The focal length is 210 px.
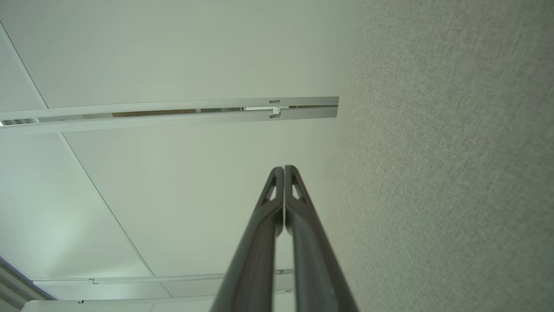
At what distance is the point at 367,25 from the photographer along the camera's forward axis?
0.272m

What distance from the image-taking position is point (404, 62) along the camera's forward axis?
19.9 centimetres

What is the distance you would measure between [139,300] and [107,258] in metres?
0.438

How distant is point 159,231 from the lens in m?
0.988

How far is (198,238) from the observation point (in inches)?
40.54

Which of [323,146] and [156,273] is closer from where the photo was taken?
[323,146]

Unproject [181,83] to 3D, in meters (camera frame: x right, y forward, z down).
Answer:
(-0.295, 0.656, -0.220)

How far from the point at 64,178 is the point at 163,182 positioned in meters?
0.386

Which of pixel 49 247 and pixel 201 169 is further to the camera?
pixel 49 247

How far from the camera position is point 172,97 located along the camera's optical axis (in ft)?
2.218

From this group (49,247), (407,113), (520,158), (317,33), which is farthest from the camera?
(49,247)

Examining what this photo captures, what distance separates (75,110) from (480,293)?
3.181ft

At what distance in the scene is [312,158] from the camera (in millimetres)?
836

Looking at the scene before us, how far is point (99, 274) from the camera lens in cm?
116.0

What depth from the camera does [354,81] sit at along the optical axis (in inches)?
12.55

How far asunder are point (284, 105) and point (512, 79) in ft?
2.066

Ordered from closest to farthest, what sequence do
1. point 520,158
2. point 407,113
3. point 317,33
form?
point 520,158 < point 407,113 < point 317,33

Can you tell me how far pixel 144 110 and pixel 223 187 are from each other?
0.397m

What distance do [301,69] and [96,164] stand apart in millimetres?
814

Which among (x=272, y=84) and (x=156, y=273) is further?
(x=156, y=273)

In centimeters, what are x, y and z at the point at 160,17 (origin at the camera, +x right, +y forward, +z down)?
(-31.2, 55.9, -36.7)

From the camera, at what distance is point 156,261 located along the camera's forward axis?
3.654 ft

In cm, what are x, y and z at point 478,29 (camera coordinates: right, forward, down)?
(12.5, 12.7, -7.8)
